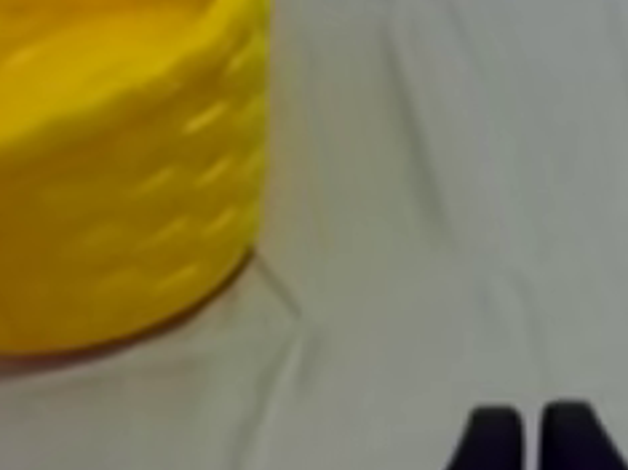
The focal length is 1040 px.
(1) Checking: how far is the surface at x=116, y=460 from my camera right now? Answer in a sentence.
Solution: The surface at x=116, y=460 sits about 34.5 centimetres away.
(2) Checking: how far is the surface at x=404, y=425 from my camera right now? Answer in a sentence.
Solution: The surface at x=404, y=425 sits about 32.7 centimetres away.
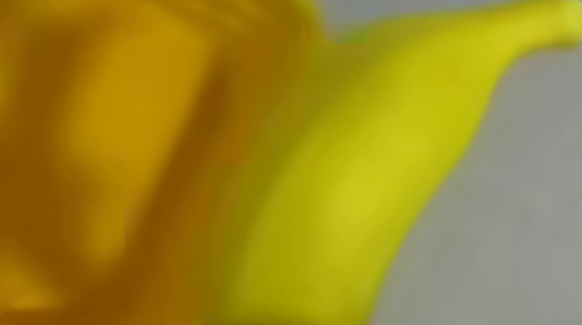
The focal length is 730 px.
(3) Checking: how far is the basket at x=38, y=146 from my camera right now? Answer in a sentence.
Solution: The basket at x=38, y=146 sits about 38.6 centimetres away.
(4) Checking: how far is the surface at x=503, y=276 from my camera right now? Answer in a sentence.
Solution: The surface at x=503, y=276 sits about 43.4 centimetres away.
